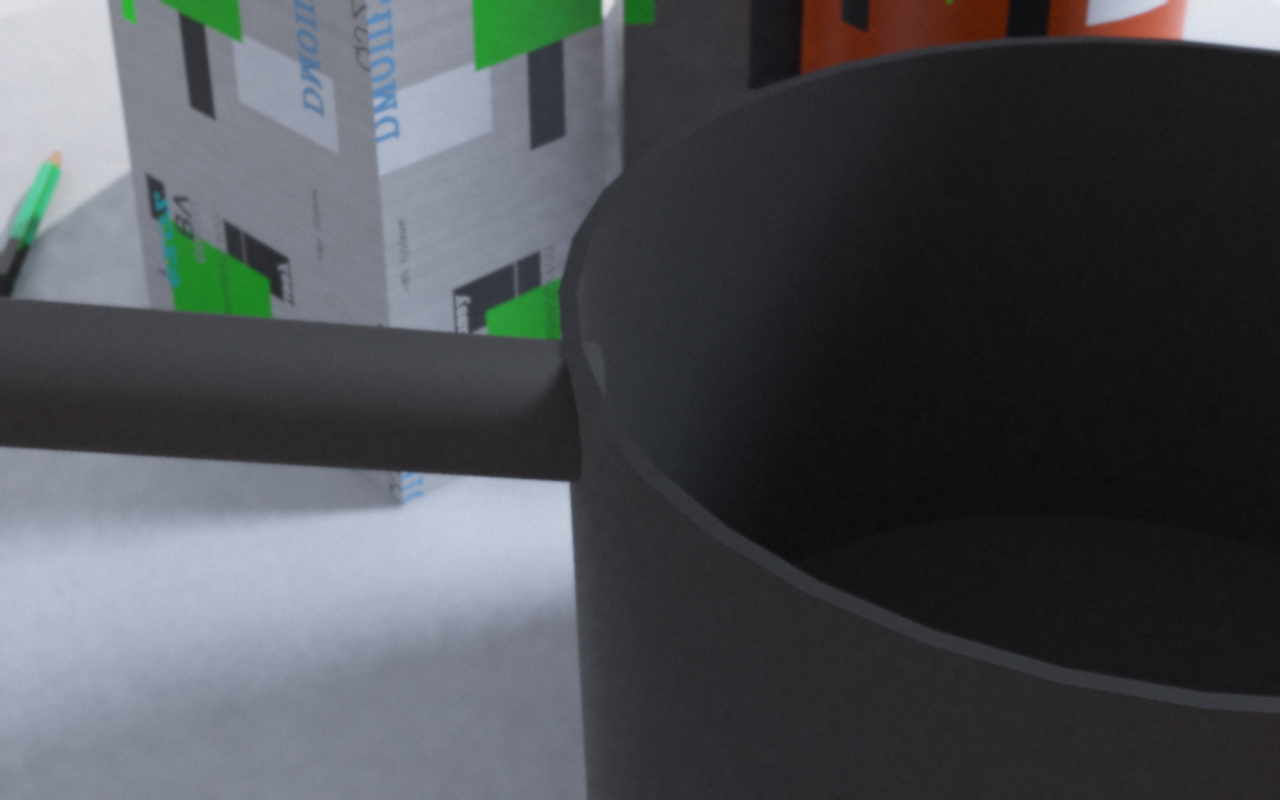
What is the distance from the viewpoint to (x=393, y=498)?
19.74 inches

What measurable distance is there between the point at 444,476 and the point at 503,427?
0.175 m

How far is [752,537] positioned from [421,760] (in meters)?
0.084

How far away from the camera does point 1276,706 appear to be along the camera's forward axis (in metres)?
0.269

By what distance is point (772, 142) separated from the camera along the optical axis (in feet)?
1.373

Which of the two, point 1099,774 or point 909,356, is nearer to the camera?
point 1099,774

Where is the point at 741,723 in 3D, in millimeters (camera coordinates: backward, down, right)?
(-311, 45, 14)

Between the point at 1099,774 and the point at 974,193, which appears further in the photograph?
the point at 974,193

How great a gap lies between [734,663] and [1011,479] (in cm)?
19.2

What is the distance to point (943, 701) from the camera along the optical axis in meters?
0.283

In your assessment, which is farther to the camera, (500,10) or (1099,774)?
(500,10)

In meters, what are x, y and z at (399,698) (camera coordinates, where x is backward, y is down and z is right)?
(-0.445, 0.060, -0.048)

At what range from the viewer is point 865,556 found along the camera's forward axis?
0.478 metres

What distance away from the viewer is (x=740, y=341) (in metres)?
0.435

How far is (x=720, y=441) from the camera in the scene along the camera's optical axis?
44.2 centimetres

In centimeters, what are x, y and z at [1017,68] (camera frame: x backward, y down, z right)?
(-43.4, -6.5, 7.4)

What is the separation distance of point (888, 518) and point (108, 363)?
21.2cm

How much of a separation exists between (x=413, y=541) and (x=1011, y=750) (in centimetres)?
22.9

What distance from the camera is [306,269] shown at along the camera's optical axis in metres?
0.490

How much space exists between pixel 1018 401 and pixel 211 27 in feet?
0.626

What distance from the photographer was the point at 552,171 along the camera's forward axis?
19.27 inches
